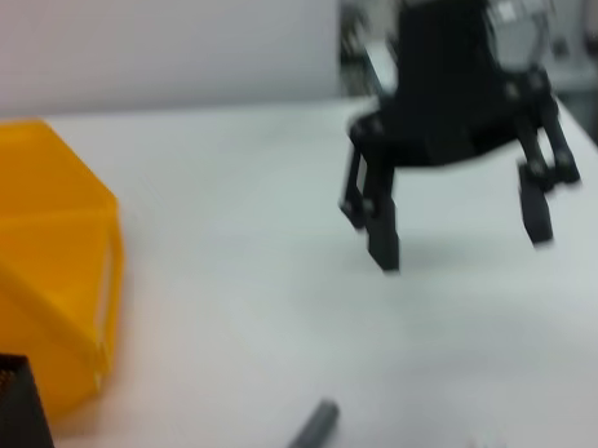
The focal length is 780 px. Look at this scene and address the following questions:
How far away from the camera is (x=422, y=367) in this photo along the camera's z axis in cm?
42.3

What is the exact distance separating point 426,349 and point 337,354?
0.049m

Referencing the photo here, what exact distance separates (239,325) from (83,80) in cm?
39.2

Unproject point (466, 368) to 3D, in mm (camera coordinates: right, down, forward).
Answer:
(88, 76, 420)

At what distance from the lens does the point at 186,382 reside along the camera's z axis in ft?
1.388

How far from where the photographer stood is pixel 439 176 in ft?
1.919

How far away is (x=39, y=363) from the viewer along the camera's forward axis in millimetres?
379

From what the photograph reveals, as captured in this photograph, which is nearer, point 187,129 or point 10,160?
point 10,160

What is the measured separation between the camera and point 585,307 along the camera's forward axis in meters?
0.455

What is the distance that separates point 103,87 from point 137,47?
0.174ft

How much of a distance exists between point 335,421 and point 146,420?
3.77 inches

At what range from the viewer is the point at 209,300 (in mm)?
480

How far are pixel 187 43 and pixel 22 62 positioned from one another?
155 mm

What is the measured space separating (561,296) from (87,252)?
0.277 metres

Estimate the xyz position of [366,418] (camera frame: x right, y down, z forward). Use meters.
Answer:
(0.033, 0.097, 0.395)

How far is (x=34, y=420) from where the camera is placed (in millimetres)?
299

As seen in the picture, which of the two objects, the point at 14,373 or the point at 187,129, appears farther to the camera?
the point at 187,129

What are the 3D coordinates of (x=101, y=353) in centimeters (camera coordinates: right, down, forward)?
(-9.7, 6.4, 39.0)

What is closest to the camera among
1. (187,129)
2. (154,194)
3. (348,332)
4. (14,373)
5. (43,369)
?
(14,373)

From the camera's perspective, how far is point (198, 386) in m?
0.421

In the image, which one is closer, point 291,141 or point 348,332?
point 348,332

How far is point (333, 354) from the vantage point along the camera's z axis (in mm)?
434

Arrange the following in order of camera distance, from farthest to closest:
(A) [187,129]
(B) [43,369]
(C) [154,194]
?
(A) [187,129] → (C) [154,194] → (B) [43,369]
